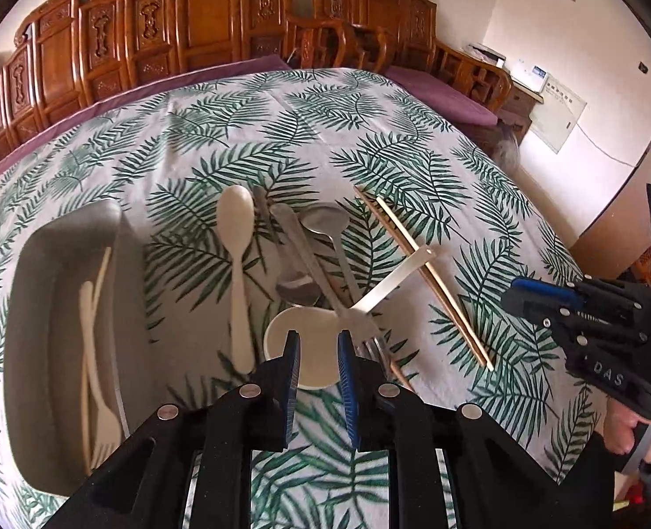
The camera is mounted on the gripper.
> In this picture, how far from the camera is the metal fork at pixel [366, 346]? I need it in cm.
16.6 centimeters.
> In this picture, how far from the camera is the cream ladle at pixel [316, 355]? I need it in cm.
15.5 centimeters.
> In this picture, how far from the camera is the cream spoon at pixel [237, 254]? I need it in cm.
20.4 centimeters.
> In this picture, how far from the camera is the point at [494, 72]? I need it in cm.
81.1 centimeters.
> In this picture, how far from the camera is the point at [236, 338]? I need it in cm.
16.4 centimeters.
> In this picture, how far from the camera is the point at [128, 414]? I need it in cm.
9.0 centimeters.
